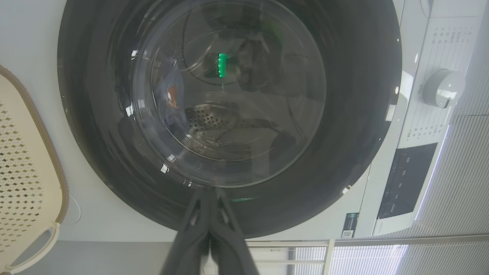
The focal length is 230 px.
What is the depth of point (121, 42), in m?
0.32
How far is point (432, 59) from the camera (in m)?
0.33
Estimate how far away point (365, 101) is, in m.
0.33
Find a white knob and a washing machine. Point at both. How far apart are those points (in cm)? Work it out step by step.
White knob: pixel (443, 88), depth ≈ 33.3 cm
Washing machine: pixel (270, 92), depth ≈ 36.6 cm
Offset in the image plane ≈ 25.5 cm
Depth offset = 36.6 - 33.3 = 3.3 cm
Total distance = sqrt(offset in the image plane^2 + depth offset^2) = sqrt(25.5^2 + 3.3^2) = 25.7 cm
